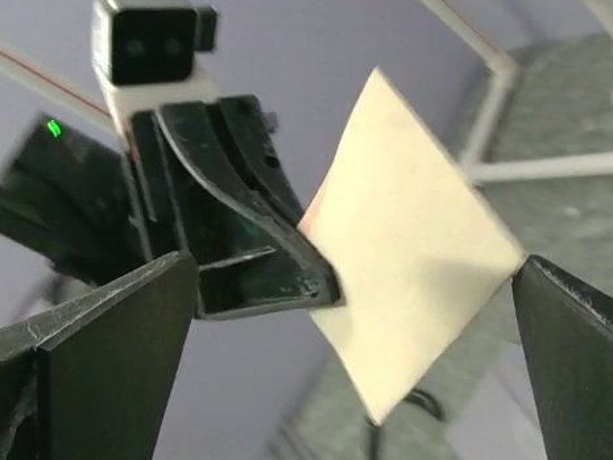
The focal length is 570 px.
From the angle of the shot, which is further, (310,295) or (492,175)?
(492,175)

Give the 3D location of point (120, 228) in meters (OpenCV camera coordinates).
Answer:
(-0.104, -0.001, 0.341)

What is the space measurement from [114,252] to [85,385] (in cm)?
26.0

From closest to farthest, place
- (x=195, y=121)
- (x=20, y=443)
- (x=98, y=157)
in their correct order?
(x=20, y=443), (x=195, y=121), (x=98, y=157)

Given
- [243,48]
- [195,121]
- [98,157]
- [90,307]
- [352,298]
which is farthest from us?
[243,48]

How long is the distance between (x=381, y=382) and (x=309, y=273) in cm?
4.8

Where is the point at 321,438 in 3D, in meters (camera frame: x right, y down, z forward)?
(0.024, 0.298, 0.842)

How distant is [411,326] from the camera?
182 mm

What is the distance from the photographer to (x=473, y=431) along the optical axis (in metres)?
0.611

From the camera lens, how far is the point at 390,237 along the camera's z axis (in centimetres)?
18.3

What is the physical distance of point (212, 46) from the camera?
0.963ft

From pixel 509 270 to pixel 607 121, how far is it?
0.610m

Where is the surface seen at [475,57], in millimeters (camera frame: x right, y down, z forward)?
(296, -303, 959)

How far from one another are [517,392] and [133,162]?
46.9cm

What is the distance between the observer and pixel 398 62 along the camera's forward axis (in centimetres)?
90.8

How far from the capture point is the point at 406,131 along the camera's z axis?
6.52 inches

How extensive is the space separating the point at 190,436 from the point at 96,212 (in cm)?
64.1

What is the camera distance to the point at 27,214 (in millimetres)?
331

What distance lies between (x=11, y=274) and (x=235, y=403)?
0.363m

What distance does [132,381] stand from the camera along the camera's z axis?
0.388 feet

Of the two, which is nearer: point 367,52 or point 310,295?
point 310,295

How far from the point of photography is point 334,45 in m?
0.867
